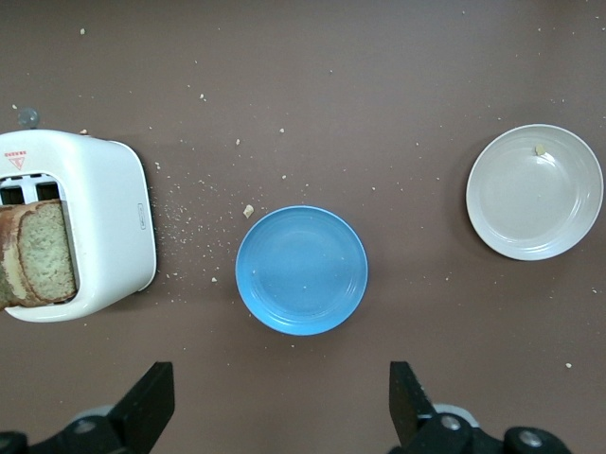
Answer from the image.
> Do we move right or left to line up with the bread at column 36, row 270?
Left.
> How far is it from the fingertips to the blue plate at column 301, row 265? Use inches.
15.8 inches.
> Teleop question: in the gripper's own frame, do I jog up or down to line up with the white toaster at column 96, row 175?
Up.
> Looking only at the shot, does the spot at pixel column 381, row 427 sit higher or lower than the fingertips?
Lower.
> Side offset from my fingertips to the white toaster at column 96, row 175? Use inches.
9.4 inches to the left.
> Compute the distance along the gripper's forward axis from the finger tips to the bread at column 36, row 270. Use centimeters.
19.9 centimeters.
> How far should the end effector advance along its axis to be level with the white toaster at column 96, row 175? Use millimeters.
274 millimeters.
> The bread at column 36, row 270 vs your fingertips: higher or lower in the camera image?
Higher.
